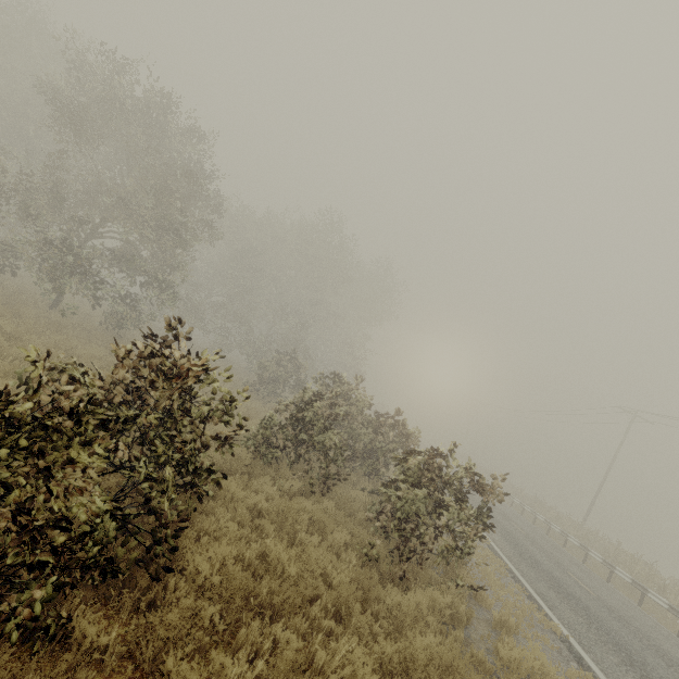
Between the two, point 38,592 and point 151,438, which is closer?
point 38,592

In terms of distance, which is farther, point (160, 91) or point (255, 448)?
point (160, 91)

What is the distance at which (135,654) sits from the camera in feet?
11.4

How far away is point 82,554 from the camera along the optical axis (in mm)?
3054

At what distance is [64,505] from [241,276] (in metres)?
27.1

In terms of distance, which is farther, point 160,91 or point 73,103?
point 160,91

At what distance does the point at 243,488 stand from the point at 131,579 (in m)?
3.73

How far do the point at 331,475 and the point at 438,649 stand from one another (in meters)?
4.96

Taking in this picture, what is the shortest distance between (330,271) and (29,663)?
31.7 meters

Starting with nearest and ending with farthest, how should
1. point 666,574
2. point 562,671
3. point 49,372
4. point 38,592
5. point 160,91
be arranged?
point 38,592
point 49,372
point 562,671
point 160,91
point 666,574

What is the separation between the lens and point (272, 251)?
3458 centimetres

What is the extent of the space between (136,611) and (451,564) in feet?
21.5

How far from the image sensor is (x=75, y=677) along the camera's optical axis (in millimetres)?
2822

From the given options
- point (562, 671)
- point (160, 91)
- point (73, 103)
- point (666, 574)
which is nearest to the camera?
point (562, 671)

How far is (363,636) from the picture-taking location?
16.9 feet

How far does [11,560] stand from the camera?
2350mm

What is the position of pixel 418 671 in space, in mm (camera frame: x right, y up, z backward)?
(966, -4063, -4233)

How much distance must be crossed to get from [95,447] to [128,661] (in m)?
2.15

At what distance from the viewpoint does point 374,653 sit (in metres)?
4.81

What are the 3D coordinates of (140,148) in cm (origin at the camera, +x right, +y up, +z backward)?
(-916, 882, -1609)

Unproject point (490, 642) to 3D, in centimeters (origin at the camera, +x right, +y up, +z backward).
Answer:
(284, -570, -650)

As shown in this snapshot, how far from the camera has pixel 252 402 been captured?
18.2 m

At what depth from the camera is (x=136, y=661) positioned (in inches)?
135
